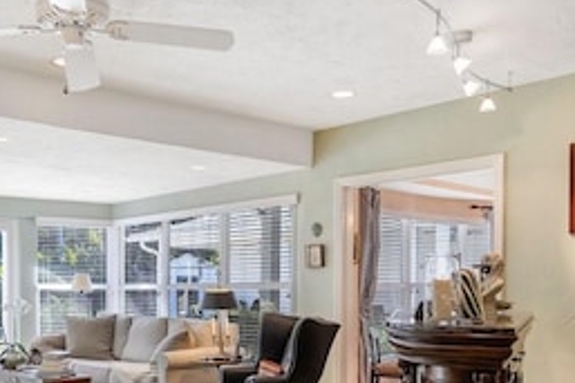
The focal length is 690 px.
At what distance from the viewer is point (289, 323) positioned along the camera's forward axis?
5.39 meters

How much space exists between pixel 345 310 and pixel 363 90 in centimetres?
189

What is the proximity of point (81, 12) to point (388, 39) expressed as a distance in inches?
73.0

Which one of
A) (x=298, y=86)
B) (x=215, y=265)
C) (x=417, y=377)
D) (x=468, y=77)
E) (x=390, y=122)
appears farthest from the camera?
(x=215, y=265)

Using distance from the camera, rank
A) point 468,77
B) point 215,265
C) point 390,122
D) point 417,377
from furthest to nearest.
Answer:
1. point 215,265
2. point 390,122
3. point 468,77
4. point 417,377

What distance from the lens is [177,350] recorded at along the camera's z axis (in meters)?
5.96

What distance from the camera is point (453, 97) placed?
5.24m

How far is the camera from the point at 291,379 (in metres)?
4.85

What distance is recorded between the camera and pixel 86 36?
313 cm

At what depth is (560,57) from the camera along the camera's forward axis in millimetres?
4428

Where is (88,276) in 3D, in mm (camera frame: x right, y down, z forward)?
(-2464, 1044, 8279)

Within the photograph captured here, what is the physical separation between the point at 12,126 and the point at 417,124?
9.60ft

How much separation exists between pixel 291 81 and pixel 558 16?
61.7 inches

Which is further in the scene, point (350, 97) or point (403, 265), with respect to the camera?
point (403, 265)

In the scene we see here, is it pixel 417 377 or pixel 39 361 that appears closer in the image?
pixel 417 377

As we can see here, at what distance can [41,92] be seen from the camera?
14.4 feet

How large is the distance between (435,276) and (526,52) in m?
1.62

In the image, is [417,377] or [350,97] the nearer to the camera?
[417,377]

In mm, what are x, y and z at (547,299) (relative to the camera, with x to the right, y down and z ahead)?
(1631, 714, 4675)

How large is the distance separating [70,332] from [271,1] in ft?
16.7

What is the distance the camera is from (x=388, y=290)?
7.45 m

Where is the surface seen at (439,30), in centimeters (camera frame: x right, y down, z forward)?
(74, -79, 387)

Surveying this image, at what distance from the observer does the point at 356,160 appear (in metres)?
5.86
